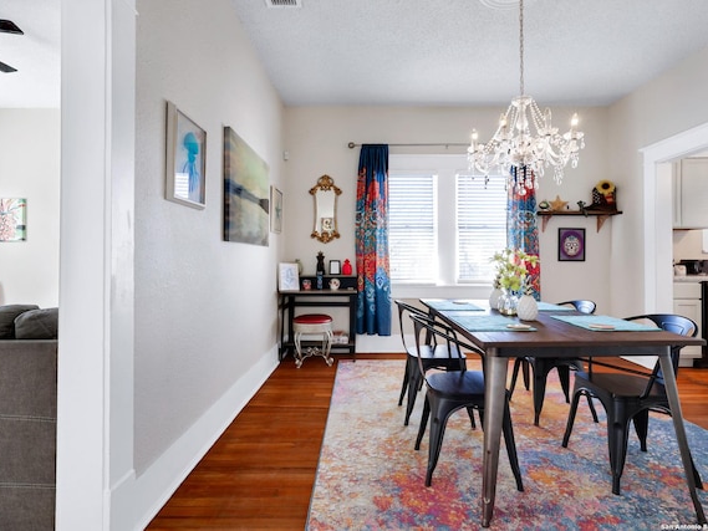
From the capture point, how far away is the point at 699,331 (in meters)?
4.02

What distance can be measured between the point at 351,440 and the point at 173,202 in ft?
5.74

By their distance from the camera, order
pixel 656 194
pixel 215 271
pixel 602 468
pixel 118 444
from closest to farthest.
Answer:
pixel 118 444 < pixel 602 468 < pixel 215 271 < pixel 656 194

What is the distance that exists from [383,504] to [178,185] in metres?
1.86

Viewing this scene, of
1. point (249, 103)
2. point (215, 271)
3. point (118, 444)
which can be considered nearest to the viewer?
point (118, 444)

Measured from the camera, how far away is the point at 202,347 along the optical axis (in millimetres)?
2391

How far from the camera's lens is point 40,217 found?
4.70 metres

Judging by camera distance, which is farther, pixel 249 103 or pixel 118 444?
pixel 249 103

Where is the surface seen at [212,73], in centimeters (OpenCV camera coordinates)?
(-90, -123, 254)

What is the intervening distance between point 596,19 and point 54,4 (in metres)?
4.02

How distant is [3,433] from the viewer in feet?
5.15

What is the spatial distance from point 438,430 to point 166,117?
6.72 feet

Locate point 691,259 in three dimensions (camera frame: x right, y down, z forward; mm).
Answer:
(4143, -77, 4631)

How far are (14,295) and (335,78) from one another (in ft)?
14.5

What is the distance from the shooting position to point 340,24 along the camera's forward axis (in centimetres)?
315

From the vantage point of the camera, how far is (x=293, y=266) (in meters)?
4.59

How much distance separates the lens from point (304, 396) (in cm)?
332

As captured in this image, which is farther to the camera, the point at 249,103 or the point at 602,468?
the point at 249,103

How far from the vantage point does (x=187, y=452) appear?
2154 millimetres

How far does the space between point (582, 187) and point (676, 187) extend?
93 cm

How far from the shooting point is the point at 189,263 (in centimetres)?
221

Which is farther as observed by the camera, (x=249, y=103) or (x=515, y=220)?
(x=515, y=220)

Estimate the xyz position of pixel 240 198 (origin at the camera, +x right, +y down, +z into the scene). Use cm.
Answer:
(-85, -51, 299)
